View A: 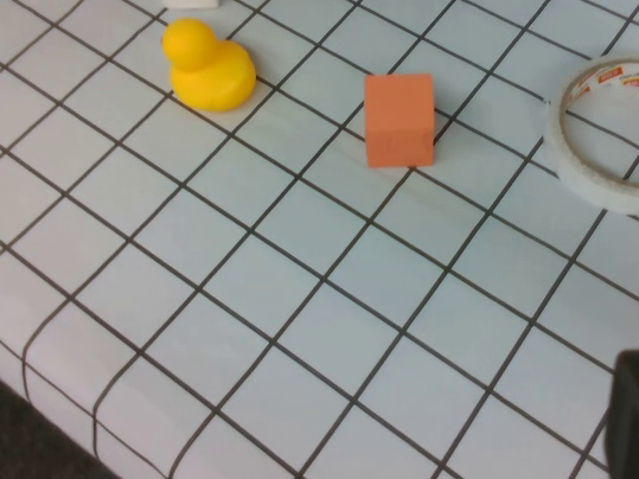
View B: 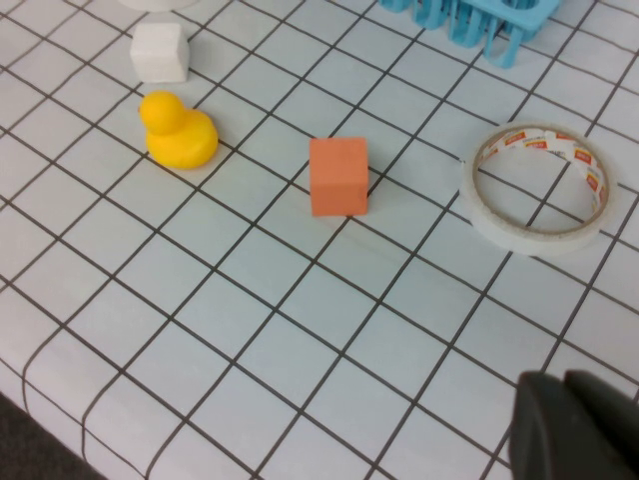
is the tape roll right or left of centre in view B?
right
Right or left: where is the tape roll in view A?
right
